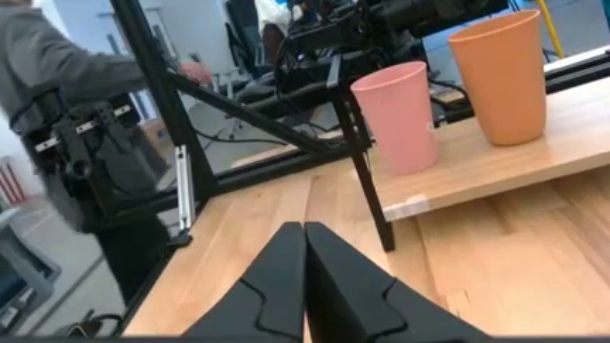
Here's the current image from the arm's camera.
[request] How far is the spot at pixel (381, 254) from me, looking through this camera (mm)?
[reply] I'd estimate 472 millimetres.
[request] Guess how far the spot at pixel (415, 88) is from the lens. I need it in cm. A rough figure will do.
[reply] Estimated at 48 centimetres.
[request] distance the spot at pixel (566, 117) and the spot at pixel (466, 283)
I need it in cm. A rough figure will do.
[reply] About 24 centimetres, straight-line.
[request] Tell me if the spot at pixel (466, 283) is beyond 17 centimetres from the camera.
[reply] yes
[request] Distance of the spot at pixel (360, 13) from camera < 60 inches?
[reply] yes
